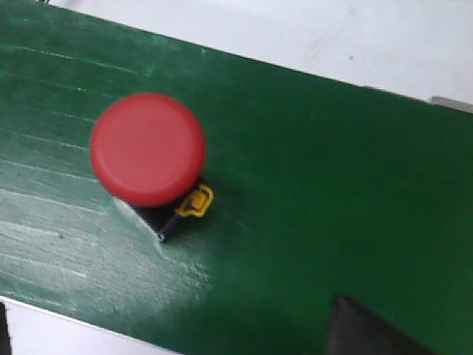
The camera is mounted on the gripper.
required TCP move to reach the red button seen at (147,139) - 1cm left; 4cm up; 6cm forward
